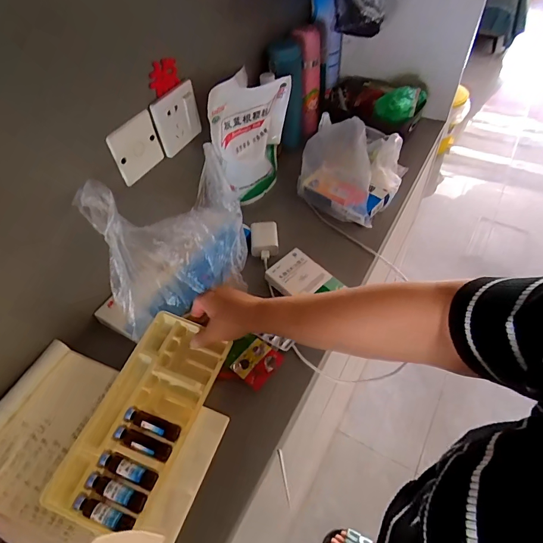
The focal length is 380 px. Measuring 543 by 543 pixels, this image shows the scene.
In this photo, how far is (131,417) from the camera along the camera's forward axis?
0.457m

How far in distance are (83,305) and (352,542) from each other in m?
1.035

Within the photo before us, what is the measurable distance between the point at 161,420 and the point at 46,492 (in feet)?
0.438

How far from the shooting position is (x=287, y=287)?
56.7cm

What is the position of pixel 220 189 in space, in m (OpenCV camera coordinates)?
(-0.072, -0.117, 0.531)

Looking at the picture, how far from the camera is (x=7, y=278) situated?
0.469 m

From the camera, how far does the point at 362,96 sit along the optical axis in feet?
2.501

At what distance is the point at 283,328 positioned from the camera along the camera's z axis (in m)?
0.431

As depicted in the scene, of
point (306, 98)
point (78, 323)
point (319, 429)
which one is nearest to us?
point (78, 323)

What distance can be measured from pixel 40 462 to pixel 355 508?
1.049m

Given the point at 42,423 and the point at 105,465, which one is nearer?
the point at 105,465

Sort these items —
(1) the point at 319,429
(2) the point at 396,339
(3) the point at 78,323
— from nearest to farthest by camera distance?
(2) the point at 396,339 → (3) the point at 78,323 → (1) the point at 319,429

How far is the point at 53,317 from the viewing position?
1.659 feet

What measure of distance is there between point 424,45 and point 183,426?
0.810 m

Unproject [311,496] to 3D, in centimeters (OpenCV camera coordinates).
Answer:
(12.7, 72.1, 120.5)

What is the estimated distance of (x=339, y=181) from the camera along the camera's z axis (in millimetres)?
691

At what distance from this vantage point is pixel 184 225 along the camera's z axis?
1.708 feet

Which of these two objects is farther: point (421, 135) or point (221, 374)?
point (421, 135)

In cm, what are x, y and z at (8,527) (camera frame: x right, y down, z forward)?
(-28.4, 27.6, 40.6)

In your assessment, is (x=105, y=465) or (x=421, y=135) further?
(x=421, y=135)

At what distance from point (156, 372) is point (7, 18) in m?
0.660

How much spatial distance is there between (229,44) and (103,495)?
2.289 ft

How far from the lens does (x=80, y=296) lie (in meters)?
0.519
